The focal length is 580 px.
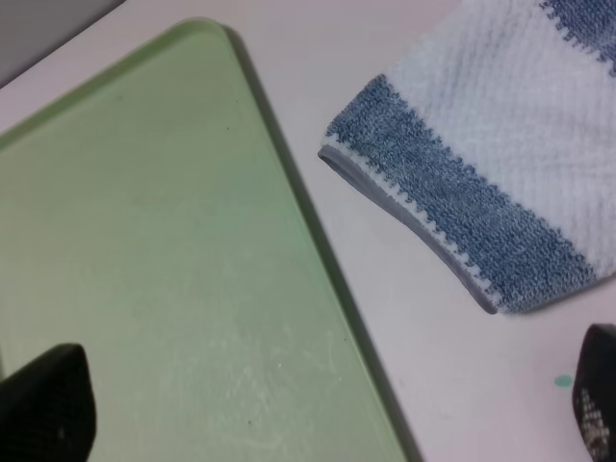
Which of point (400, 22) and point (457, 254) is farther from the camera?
point (400, 22)

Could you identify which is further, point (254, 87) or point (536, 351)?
point (254, 87)

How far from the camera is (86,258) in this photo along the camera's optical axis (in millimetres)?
442

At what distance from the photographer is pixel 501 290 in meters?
0.306

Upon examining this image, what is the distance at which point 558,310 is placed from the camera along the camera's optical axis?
0.324 m

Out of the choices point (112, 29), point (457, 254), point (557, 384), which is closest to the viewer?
point (557, 384)

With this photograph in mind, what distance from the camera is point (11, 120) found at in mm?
505

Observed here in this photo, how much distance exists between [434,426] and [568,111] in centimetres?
18.9

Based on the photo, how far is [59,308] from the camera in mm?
440

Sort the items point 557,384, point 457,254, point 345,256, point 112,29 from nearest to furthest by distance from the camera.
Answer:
point 557,384, point 457,254, point 345,256, point 112,29

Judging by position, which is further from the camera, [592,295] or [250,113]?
[250,113]

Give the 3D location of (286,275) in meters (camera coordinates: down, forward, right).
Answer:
(0.027, 0.383, -0.018)

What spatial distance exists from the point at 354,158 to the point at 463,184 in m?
0.065

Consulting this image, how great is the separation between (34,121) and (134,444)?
0.448 meters

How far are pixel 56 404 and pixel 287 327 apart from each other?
0.283 m

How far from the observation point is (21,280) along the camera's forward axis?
1.505 ft

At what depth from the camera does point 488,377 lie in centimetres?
32.9

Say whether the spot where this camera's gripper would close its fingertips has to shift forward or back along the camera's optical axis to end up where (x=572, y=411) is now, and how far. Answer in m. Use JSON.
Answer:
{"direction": "back", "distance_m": 0.025}

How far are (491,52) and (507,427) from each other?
20.8 cm

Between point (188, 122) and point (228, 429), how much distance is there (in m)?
0.222

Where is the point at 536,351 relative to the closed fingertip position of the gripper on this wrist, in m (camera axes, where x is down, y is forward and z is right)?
(-0.008, -0.013, 0.039)

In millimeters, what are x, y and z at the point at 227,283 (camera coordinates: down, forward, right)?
(33, 396, -58)

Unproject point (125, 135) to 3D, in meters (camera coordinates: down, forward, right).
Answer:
(-0.078, 0.456, -0.146)

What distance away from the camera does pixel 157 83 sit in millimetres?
458

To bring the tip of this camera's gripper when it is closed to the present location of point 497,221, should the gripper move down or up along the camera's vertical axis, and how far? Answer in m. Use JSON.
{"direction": "up", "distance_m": 0.037}

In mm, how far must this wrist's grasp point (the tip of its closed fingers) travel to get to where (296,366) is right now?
249

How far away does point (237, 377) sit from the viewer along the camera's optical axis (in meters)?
0.378
